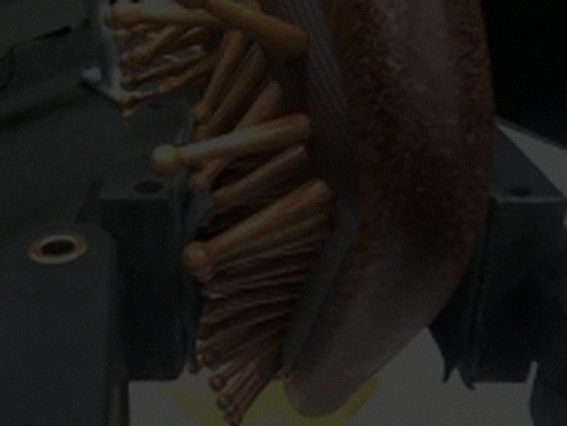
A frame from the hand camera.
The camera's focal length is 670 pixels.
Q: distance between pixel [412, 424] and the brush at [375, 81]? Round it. 35 cm.
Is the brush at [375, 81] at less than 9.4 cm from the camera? Yes.
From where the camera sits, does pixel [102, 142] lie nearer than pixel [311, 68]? No.
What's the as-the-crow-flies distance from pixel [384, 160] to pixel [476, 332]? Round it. 3 cm.
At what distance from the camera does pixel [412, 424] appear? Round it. 38 cm.
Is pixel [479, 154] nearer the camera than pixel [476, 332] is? Yes.
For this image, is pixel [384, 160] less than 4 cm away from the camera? No.
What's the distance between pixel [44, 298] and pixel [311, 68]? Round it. 4 cm.
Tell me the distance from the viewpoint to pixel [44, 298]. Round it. 7 cm.
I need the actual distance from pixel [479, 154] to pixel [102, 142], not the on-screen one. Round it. 179 cm.
